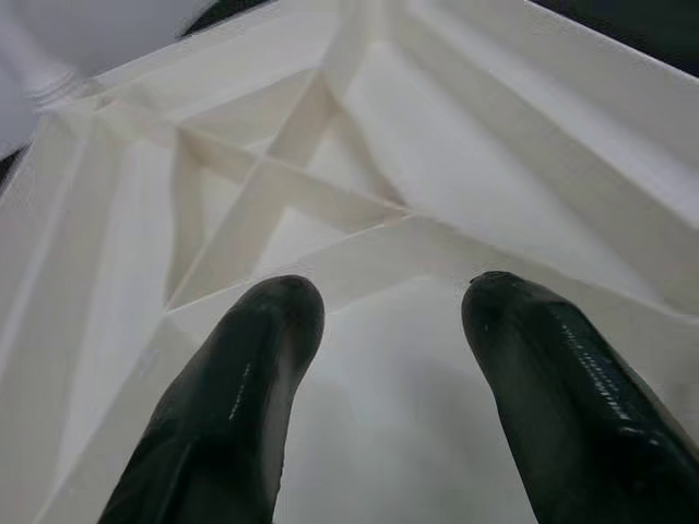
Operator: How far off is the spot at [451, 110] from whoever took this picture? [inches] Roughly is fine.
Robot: 9 inches.
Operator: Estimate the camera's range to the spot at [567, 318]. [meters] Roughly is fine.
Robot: 0.07 meters.
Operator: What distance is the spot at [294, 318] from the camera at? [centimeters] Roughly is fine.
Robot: 8 centimeters.
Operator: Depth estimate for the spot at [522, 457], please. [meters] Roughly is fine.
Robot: 0.07 meters.
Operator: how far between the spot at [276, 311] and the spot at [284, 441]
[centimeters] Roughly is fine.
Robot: 2 centimeters.
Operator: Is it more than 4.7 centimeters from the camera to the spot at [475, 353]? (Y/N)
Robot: Y.
